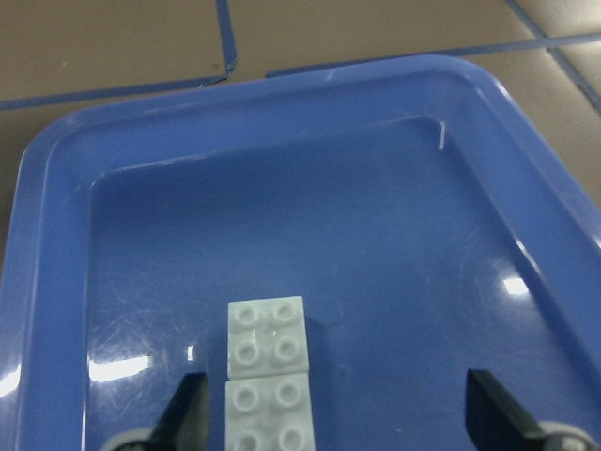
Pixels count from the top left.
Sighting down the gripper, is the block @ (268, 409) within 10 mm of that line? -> No.
